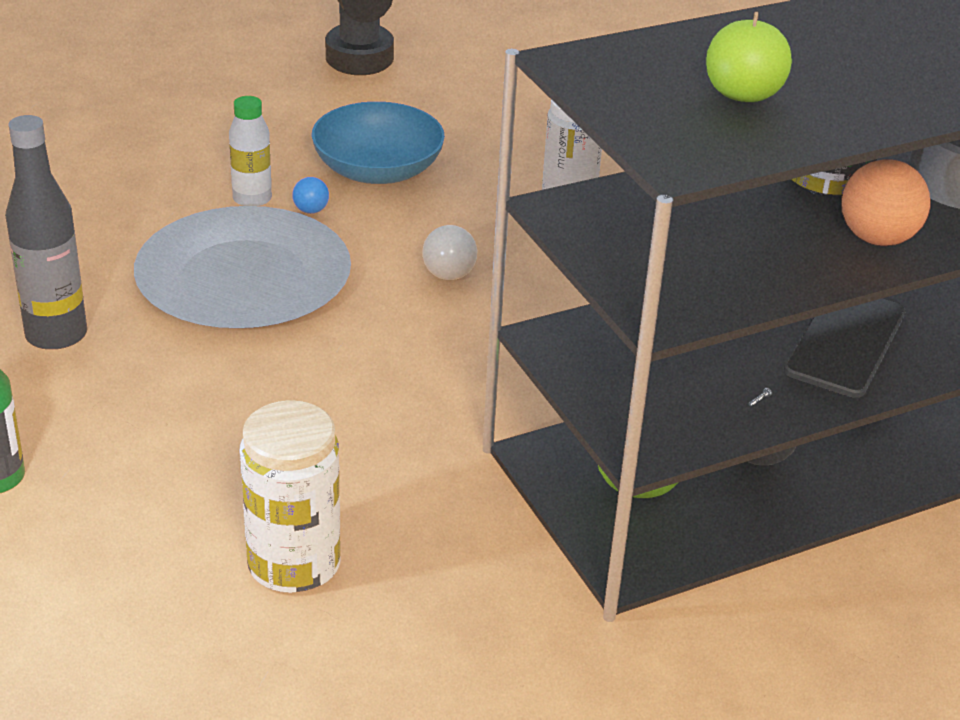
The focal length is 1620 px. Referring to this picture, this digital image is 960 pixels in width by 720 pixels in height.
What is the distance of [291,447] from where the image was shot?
1.239m

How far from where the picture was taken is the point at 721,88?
116.6 centimetres

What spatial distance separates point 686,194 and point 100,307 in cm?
75.0

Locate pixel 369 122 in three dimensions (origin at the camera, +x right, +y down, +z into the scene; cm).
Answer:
(-12.9, -27.7, 188.9)

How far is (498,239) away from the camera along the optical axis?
1327 mm

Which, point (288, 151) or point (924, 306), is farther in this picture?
point (288, 151)

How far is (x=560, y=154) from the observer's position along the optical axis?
172.6 cm

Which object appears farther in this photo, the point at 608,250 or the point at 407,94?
the point at 407,94

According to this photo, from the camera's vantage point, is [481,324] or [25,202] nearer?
[25,202]

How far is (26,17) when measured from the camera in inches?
83.15

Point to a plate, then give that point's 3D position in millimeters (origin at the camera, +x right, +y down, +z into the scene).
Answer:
(242,266), at (-246, -97, 1679)

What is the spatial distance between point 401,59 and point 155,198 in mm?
434

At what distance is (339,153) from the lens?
73.18 inches

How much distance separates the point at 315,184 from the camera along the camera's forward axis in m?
1.747

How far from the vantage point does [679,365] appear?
1.358m

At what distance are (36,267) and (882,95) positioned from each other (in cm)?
77.8

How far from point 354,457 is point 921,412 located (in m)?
0.536

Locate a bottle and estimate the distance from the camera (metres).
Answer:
(250, 153), 1.736 metres

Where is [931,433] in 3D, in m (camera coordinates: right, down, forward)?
(0.419, 0.068, 1.506)
